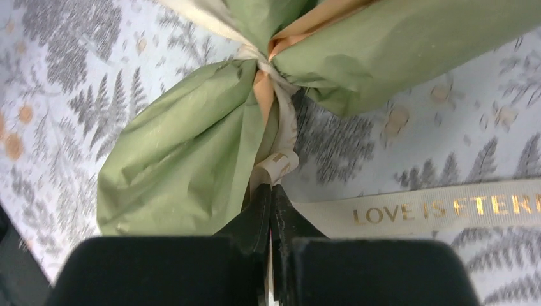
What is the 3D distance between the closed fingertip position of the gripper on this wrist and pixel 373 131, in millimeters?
71

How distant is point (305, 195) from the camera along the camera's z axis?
18.0 cm

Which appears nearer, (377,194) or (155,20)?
(377,194)

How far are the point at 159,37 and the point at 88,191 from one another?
5.98 inches

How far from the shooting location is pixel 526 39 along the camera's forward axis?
0.138 m

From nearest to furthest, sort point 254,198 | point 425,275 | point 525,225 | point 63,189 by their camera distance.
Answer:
1. point 425,275
2. point 254,198
3. point 525,225
4. point 63,189

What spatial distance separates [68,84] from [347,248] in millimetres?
309

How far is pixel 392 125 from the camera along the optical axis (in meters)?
0.161

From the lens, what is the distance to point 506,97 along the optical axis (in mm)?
142

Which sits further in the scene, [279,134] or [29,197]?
[29,197]

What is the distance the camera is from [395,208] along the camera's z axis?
16.2cm

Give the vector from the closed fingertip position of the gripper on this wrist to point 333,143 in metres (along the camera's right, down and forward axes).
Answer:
(0.039, -0.026, 0.024)

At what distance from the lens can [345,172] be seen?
0.171 m

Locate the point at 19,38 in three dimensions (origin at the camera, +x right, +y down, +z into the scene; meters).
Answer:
(-0.257, -0.119, 0.277)

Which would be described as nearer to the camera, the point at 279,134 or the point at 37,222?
the point at 279,134

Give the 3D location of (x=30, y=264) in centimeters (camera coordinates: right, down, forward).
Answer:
(-24.9, 11.2, 28.0)

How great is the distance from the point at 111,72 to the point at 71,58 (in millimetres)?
54

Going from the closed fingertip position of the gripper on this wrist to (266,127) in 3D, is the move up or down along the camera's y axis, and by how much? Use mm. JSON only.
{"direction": "up", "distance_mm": 32}

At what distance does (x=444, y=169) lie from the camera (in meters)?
0.153

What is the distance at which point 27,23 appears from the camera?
0.896ft

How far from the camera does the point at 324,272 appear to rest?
0.031 metres

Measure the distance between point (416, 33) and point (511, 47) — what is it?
7.5 centimetres

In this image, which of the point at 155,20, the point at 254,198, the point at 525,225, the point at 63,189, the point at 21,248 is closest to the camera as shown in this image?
the point at 254,198

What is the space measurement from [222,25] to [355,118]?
92 millimetres

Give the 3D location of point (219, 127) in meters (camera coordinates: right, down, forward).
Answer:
(-0.028, -0.015, 0.143)

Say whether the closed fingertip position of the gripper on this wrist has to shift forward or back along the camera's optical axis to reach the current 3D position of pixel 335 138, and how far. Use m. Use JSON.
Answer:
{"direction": "forward", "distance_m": 0.023}

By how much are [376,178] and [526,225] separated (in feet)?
0.250
